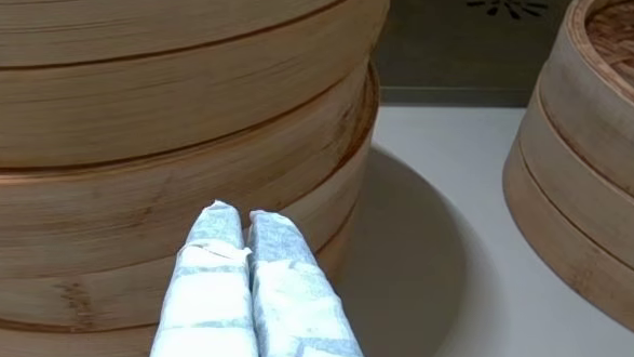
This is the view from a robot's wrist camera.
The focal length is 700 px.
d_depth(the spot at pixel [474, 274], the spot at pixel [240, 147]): 6 in
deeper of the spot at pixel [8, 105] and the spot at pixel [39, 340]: the spot at pixel [39, 340]
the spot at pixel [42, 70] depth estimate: 7 in
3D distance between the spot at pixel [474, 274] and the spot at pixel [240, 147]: 8 in
